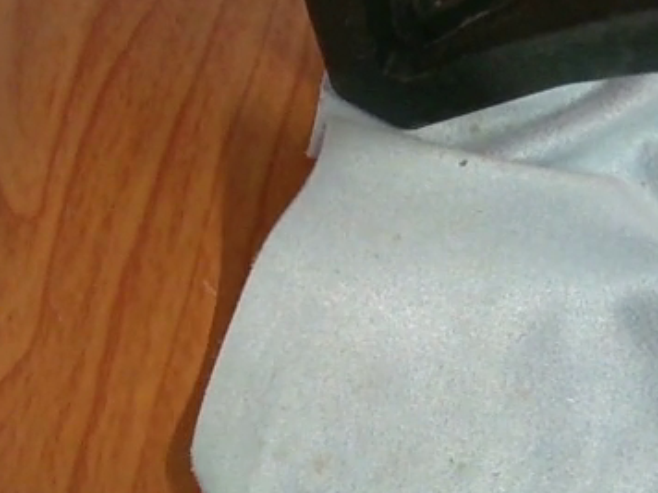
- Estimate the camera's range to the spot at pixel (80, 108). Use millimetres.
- Approximately 112 millimetres.
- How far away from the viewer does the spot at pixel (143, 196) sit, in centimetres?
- Roughly 10.9 centimetres from the viewpoint.
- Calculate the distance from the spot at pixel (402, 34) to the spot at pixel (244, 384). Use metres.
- About 0.052 metres.
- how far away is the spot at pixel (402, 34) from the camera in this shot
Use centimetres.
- I'd estimate 10.1 centimetres.
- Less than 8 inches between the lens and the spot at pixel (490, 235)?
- Yes
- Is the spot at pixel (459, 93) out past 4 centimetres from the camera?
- Yes
